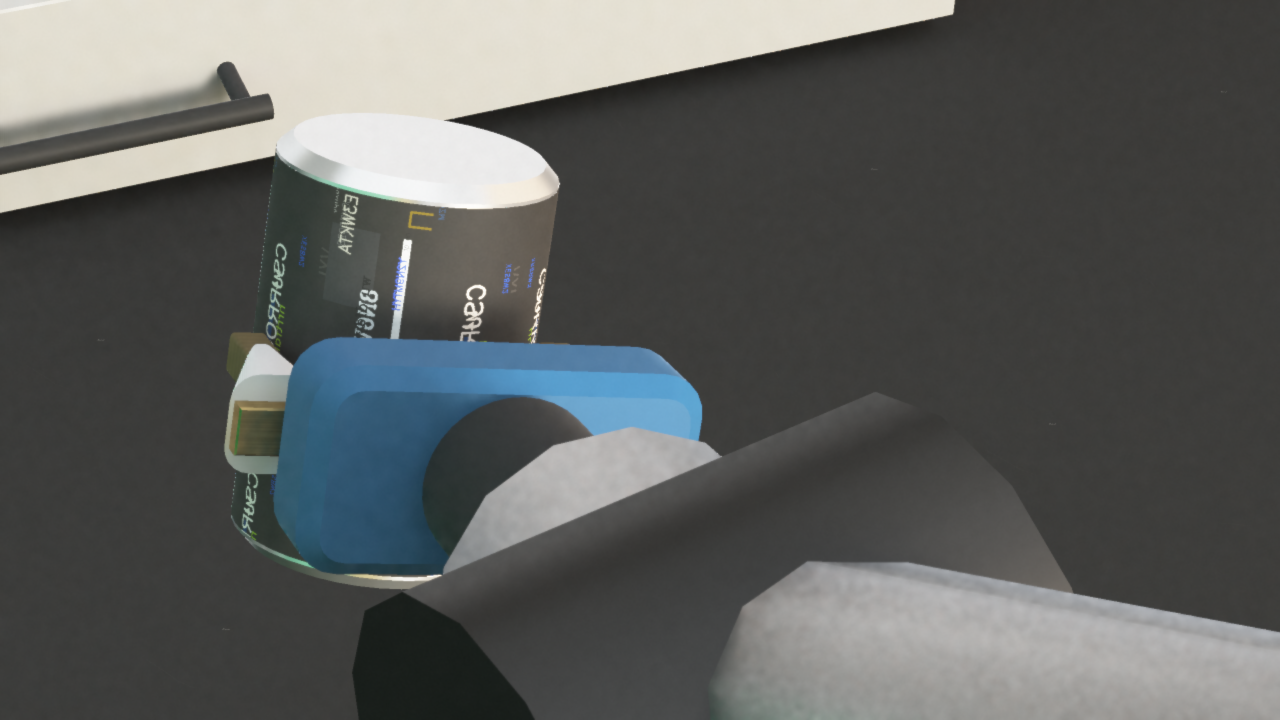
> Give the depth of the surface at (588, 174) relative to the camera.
1600 mm
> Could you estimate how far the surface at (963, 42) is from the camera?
1685 mm
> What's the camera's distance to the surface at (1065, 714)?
632 mm
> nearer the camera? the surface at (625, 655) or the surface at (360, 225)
the surface at (625, 655)
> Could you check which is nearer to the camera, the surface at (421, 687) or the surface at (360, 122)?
the surface at (421, 687)
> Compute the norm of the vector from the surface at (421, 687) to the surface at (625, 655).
53 mm
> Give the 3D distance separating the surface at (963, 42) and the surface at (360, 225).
802 mm
